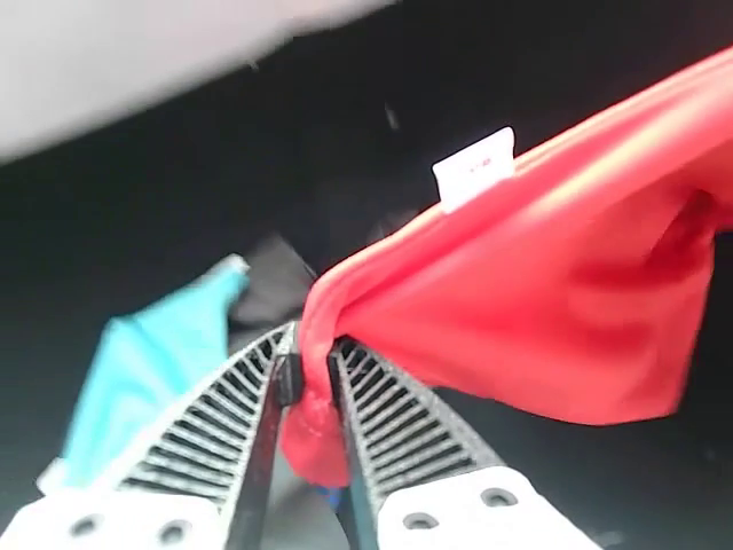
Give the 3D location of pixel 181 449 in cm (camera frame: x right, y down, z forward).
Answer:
(-2.9, 3.1, 8.8)

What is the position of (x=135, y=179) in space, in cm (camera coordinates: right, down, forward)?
(-20.7, -8.4, 49.7)

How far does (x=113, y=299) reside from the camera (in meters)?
0.476

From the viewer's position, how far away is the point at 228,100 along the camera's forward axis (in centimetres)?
47.8

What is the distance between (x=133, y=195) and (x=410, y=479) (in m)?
0.480

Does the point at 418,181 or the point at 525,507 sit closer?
the point at 525,507

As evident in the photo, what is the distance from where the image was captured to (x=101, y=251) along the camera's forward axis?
1.629ft

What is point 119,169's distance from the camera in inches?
19.65

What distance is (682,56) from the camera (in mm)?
363

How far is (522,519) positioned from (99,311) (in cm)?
47.9

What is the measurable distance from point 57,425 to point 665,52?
56.0 cm

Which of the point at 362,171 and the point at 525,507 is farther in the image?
the point at 362,171

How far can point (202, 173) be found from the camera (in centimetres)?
48.2

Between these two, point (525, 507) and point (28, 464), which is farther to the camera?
point (28, 464)

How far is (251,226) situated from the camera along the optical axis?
0.449 metres

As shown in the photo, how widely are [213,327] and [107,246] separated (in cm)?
16.9

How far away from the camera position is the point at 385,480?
0.083 metres

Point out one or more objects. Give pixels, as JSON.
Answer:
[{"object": "red shirt", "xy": [551, 275]}, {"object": "light blue shirt", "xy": [143, 366]}]
